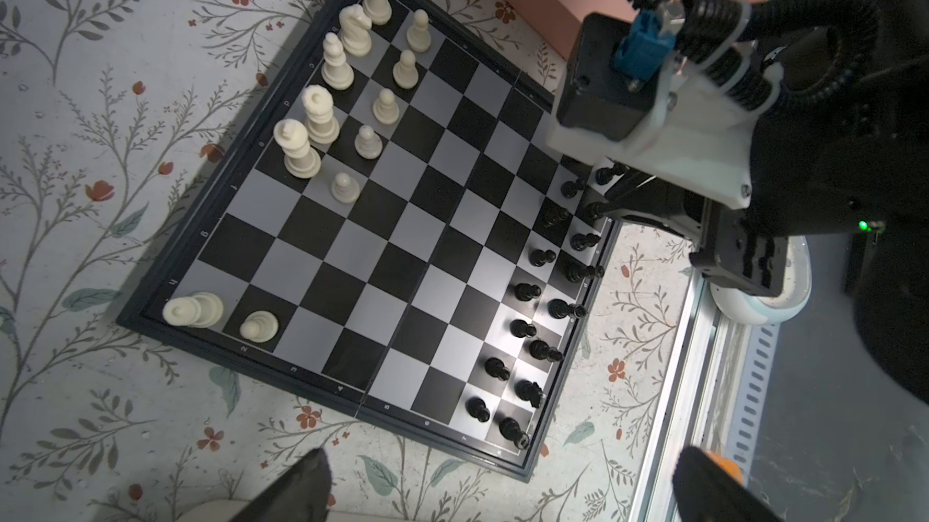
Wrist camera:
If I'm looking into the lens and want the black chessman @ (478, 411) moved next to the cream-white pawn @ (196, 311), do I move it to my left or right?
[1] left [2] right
2
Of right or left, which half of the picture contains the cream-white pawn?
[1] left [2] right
1
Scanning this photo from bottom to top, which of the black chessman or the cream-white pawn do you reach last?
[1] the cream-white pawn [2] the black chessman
1
